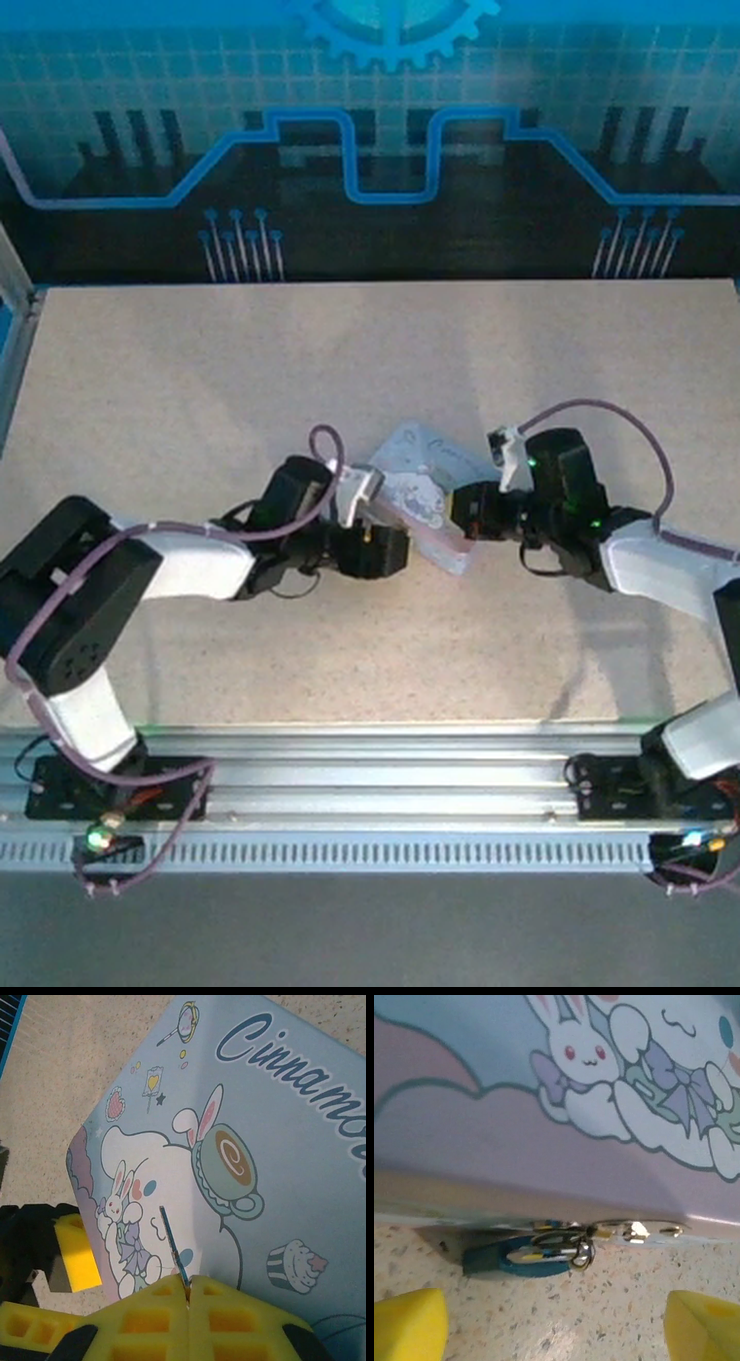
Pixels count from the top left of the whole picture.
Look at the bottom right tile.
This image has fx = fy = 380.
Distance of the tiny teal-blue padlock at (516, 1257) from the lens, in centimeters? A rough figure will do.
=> 10 cm
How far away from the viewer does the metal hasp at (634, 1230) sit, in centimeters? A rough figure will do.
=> 7 cm
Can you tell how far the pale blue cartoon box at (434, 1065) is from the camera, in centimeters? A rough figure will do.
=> 5 cm
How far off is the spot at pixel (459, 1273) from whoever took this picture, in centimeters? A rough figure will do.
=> 12 cm
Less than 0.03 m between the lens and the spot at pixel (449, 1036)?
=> no
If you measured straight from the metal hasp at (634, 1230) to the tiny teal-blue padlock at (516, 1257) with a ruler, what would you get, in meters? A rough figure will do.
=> 0.04 m
